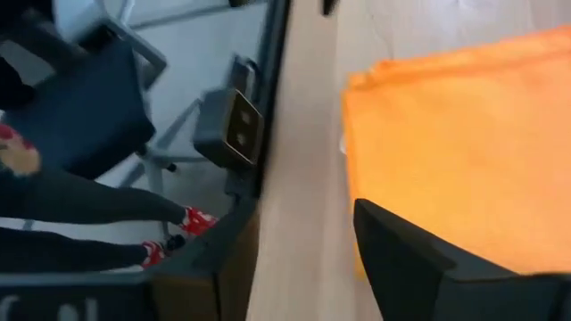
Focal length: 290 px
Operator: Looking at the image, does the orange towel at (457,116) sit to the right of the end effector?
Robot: Yes
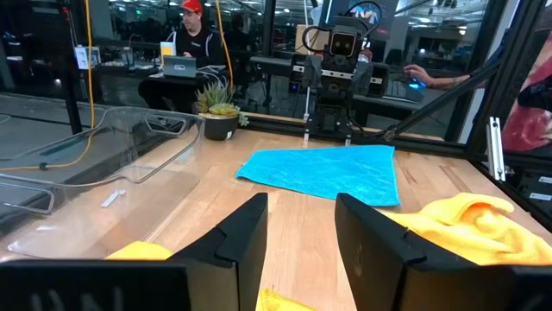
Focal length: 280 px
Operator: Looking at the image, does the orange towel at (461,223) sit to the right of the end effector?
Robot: Yes
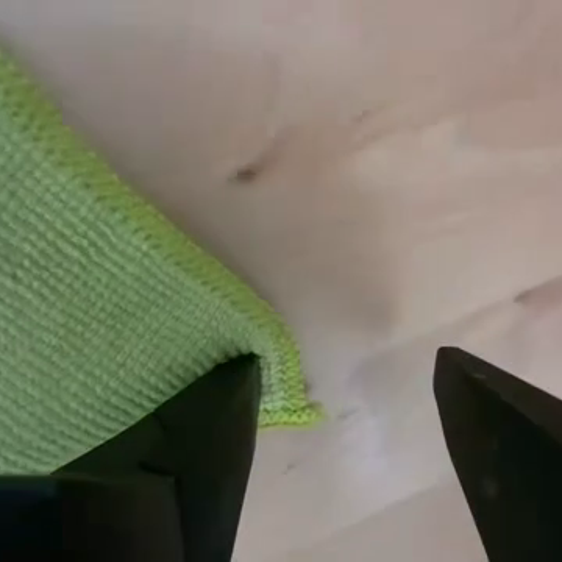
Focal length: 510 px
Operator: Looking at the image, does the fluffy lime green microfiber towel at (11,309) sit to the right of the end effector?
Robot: No
